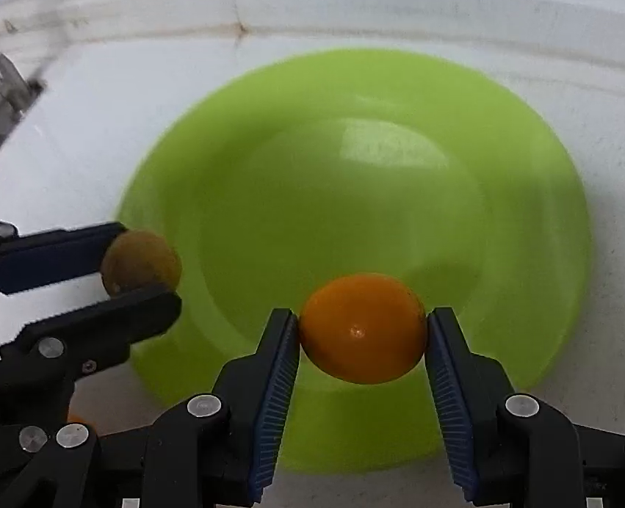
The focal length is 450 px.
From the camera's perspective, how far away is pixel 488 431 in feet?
0.232

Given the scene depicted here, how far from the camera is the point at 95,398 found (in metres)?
0.185

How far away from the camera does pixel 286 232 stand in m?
0.204

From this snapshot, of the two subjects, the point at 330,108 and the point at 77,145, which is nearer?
the point at 330,108

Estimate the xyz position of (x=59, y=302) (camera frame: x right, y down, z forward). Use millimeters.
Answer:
(-136, 29, 215)

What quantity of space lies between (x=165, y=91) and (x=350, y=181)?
0.160 meters

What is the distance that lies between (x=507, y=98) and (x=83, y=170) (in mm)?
256

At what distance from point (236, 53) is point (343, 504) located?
0.279 meters

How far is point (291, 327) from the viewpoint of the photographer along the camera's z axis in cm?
10.9

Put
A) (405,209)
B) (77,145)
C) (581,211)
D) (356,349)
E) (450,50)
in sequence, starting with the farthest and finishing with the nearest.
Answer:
(77,145), (450,50), (405,209), (581,211), (356,349)

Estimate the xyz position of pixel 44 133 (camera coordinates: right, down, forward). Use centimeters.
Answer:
(-20.9, -8.5, 29.5)

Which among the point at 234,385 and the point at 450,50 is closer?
the point at 234,385

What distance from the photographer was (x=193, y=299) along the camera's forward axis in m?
0.191

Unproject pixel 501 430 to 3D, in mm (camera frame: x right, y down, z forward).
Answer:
(33, 33, 71)

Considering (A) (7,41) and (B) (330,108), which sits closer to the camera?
(B) (330,108)

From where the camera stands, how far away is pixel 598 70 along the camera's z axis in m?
0.226

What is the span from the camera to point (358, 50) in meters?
0.235

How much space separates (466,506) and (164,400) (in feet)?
0.386

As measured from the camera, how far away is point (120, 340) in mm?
113

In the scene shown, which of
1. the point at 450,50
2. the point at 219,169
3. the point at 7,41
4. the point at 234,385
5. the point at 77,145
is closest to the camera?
the point at 234,385

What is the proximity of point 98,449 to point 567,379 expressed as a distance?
16.0cm

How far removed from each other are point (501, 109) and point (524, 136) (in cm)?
2.1

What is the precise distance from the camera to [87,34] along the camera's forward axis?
34.8 centimetres
